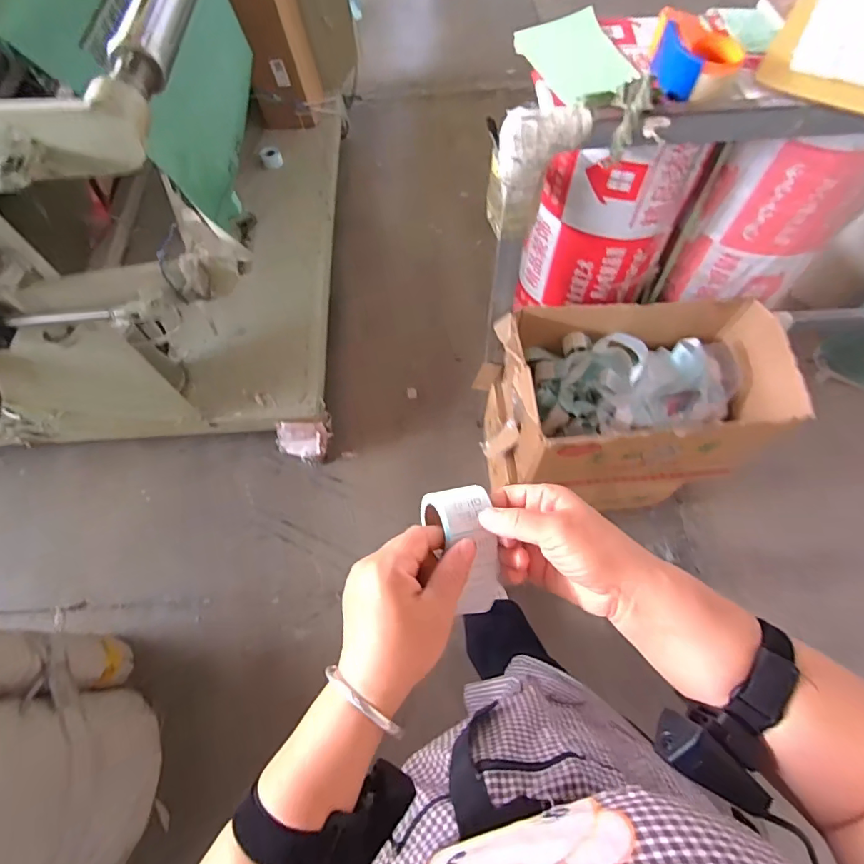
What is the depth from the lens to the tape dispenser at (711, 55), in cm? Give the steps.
Edge pixels: (655, 33), (733, 83)
True span across the view: about 13.9 cm
Span in the image = sqrt((733 - 655)^2 + (83 - 33)^2) = 93 px
Focal length: about 470 px
Distance = focal length * true span / span in the image = 470 * 13.9 / 93 = 70.2 cm
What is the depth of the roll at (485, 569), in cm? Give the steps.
Edge pixels: (451, 488), (474, 615)
True span across the view: about 10.1 cm
Span in the image = sqrt((474 - 451)^2 + (615 - 488)^2) = 129 px
Distance = focal length * true span / span in the image = 470 * 10.1 / 129 = 36.8 cm
